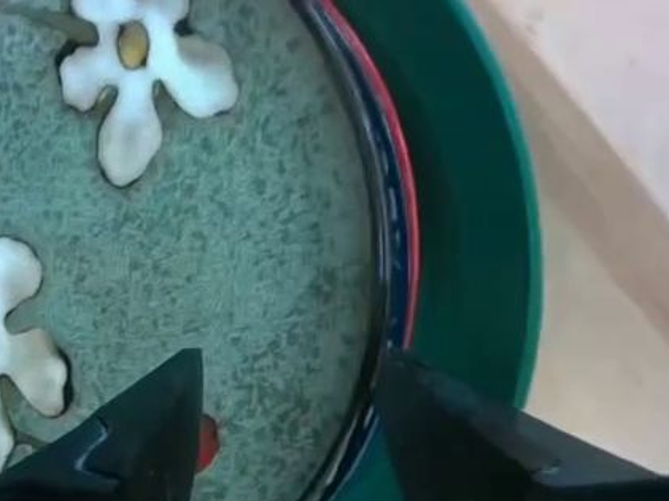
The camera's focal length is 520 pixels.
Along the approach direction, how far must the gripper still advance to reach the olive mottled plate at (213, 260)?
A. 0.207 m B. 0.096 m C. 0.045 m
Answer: C.
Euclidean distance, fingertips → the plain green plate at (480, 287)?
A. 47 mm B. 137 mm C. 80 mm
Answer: A.
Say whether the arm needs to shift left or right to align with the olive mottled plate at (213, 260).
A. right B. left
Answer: B.
